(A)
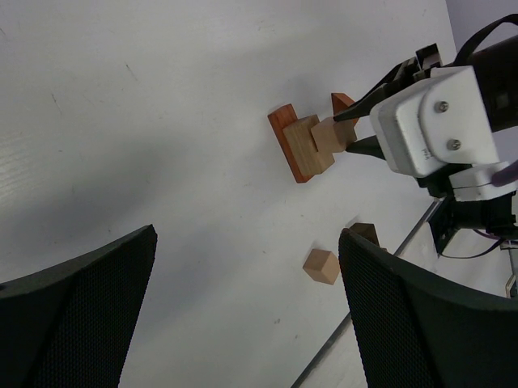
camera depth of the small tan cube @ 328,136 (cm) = 31.5
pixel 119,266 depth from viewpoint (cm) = 11.3
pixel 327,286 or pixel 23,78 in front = pixel 23,78
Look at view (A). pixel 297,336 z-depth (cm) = 38.3
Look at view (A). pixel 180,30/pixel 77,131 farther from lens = pixel 180,30
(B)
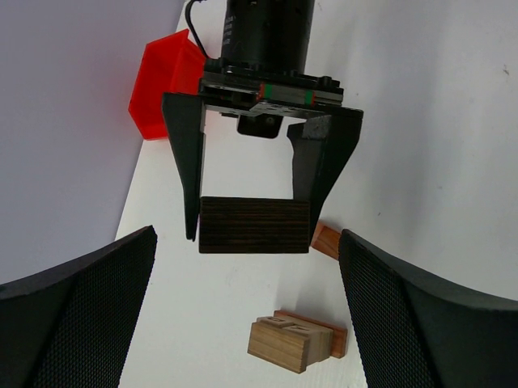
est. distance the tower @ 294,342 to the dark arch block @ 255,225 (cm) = 17.2
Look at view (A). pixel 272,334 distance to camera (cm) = 35.8
